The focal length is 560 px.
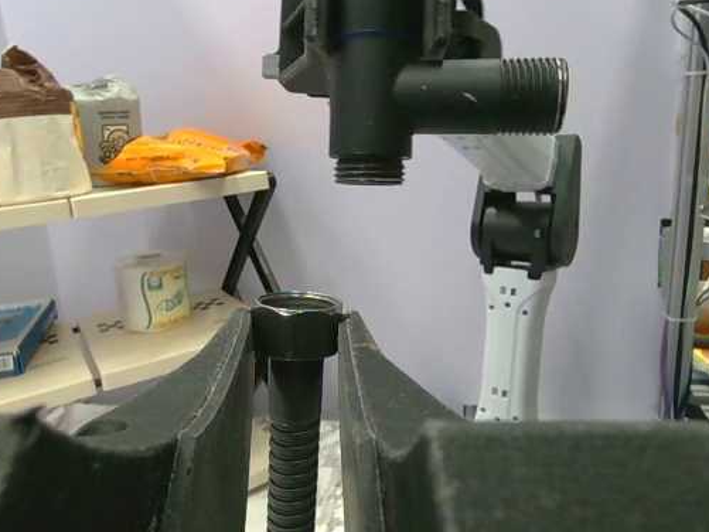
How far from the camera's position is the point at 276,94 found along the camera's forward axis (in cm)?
83.6

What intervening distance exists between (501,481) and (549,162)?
511mm

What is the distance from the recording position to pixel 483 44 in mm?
334

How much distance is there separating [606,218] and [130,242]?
2.544 ft

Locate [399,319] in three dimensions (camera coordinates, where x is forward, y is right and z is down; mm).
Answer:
(921, 73, 87)

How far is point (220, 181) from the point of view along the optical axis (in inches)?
25.27

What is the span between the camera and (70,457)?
0.04 m

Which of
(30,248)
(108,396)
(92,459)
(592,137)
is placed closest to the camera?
(92,459)

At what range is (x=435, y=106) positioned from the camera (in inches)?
5.78

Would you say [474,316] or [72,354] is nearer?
[72,354]

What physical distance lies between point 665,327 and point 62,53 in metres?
1.03

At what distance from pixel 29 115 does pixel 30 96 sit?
0.060 ft

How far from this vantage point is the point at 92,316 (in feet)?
2.70

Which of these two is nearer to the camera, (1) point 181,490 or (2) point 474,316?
(1) point 181,490

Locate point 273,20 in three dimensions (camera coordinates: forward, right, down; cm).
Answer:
(80.2, -11.9, -36.2)

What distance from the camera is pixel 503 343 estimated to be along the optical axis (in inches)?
21.96

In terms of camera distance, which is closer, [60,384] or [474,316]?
[60,384]

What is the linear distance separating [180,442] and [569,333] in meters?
0.88

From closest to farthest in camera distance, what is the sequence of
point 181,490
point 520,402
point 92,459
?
1. point 92,459
2. point 181,490
3. point 520,402

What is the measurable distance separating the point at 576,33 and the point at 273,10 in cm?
42.3

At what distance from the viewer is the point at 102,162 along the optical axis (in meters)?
0.68

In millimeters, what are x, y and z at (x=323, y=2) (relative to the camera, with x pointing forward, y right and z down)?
(147, -8, -71)

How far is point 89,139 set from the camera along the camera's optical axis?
66.0 centimetres
